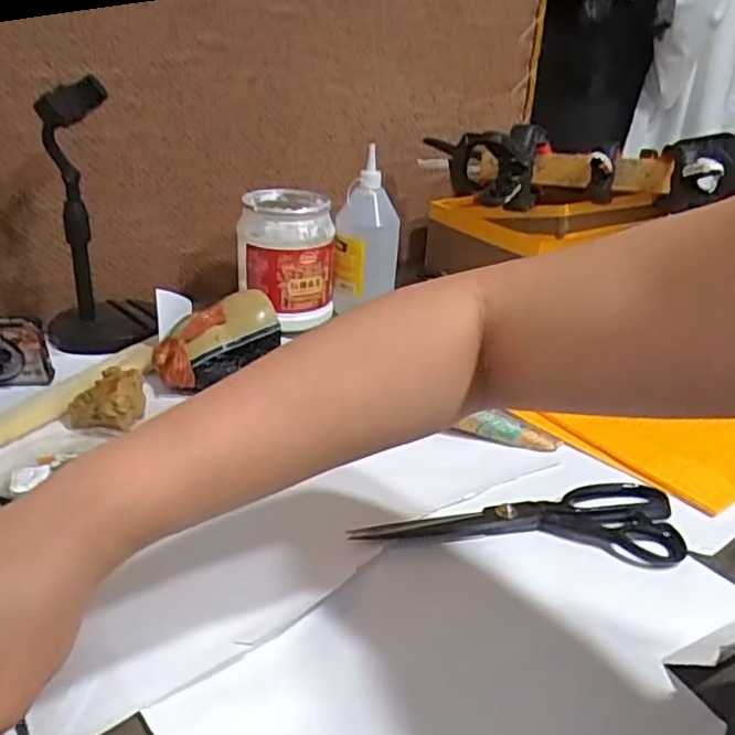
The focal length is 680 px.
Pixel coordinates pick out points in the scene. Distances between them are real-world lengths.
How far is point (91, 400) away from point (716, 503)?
50.8 cm

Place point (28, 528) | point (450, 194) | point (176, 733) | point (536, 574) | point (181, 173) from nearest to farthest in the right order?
point (28, 528), point (176, 733), point (536, 574), point (181, 173), point (450, 194)

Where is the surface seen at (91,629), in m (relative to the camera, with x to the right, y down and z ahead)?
(-0.158, 0.150, 0.388)

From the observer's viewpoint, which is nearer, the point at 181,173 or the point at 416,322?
the point at 416,322

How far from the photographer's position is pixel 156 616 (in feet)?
1.327

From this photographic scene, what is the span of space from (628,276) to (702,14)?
127.2 centimetres

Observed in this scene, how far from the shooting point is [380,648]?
38.7 cm

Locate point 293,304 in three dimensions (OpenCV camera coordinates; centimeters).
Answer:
(-8.3, -7.1, 75.9)

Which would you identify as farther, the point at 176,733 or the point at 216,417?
the point at 176,733

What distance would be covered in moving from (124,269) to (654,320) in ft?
2.380

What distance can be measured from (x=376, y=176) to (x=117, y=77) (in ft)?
1.027

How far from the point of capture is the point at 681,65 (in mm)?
1308

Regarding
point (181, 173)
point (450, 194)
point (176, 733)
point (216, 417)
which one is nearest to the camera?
point (216, 417)

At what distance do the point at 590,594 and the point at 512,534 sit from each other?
6.4 cm

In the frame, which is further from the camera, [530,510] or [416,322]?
[530,510]

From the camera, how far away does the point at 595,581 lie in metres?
0.449

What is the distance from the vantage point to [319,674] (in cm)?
36.7

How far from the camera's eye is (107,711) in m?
0.343

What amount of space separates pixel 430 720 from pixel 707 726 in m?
0.145

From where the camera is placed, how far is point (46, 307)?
81.0 cm

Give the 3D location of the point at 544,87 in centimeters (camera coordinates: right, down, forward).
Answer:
(27.8, -43.9, 106.2)

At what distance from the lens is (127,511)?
27.2cm

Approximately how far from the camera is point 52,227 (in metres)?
0.785
